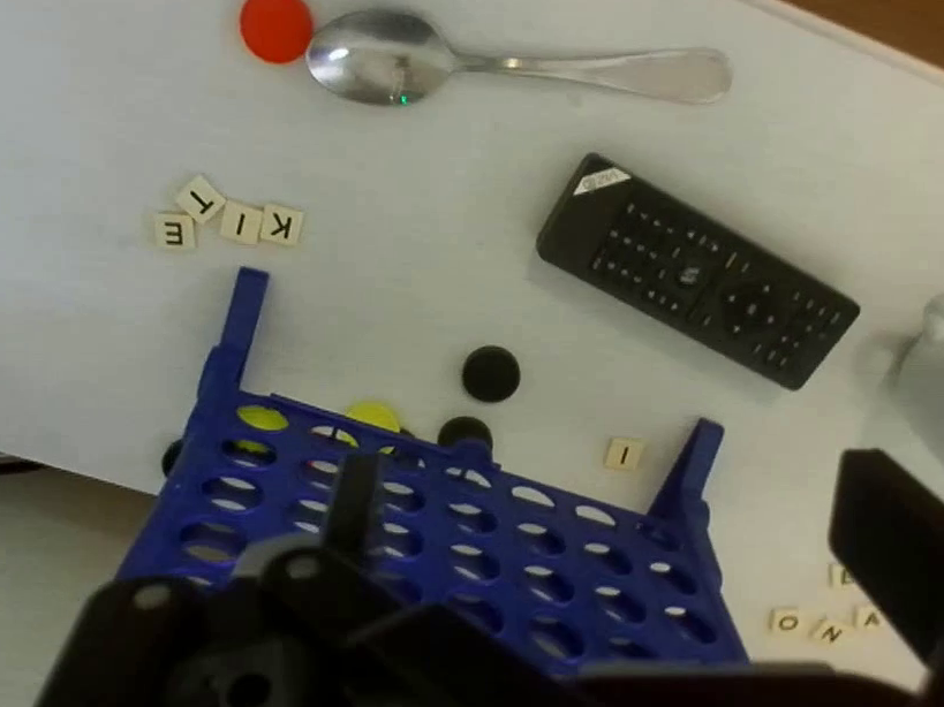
Let me know the depth of the slim metal spoon near (385, 58). (Unit: meters) Format: JSON
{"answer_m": 0.373}
I'm curious how wide the black remote near (695, 274) is. (Unit: meters) Format: JSON
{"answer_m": 0.055}
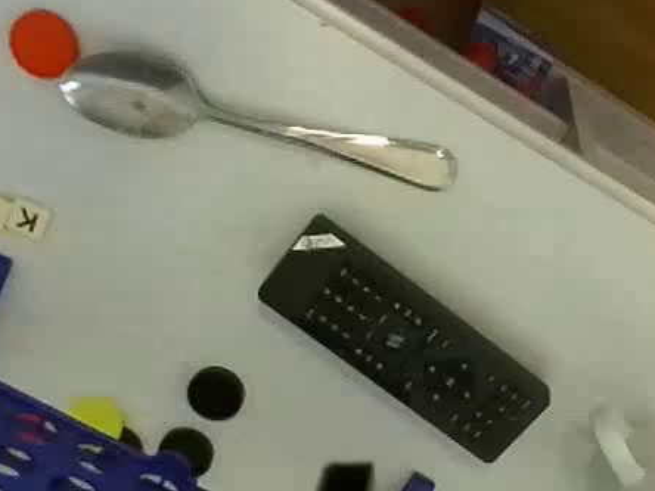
Let me know the depth of the red disc near (42, 46). (Unit: meters) Format: JSON
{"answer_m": 0.534}
I'm curious how wide the remote near (404, 338) is. (Unit: meters) Format: JSON
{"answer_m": 0.059}
